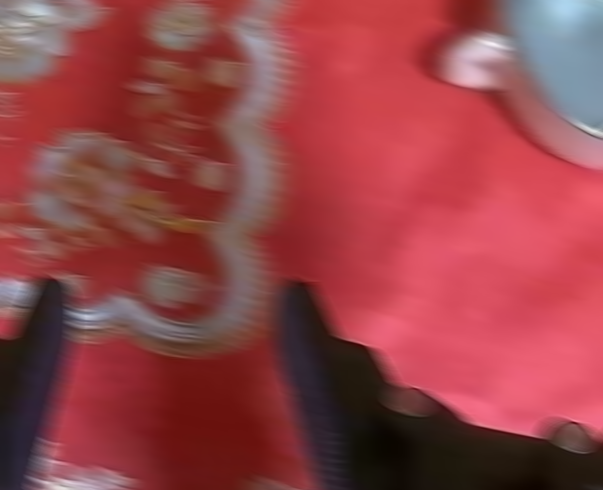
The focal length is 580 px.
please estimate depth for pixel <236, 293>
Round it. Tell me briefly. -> Estimated at 0.22 metres.
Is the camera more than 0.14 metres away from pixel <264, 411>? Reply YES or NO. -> YES
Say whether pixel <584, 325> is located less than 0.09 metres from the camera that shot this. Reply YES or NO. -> NO
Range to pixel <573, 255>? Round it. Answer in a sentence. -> The depth is 0.22 metres.
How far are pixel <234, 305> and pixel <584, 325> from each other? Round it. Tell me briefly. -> Around 0.14 metres, point to point.
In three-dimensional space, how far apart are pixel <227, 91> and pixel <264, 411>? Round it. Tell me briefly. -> Just about 0.13 metres.
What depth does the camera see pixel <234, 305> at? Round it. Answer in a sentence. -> It's about 0.22 metres away.
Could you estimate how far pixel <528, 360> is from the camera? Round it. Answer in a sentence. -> That's 0.21 metres.
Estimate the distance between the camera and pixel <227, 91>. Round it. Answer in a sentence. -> It's 0.24 metres away.
